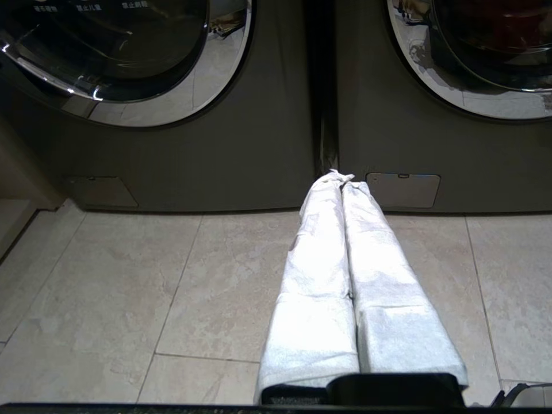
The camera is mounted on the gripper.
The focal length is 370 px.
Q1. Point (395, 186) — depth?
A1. I'd say 83.1 cm.

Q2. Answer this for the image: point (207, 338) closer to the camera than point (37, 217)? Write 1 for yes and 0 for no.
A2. 1

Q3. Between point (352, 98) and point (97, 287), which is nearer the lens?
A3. Going with point (352, 98).

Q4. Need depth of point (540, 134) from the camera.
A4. Roughly 67.8 cm from the viewpoint.

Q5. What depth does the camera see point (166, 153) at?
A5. Depth: 83.1 cm.

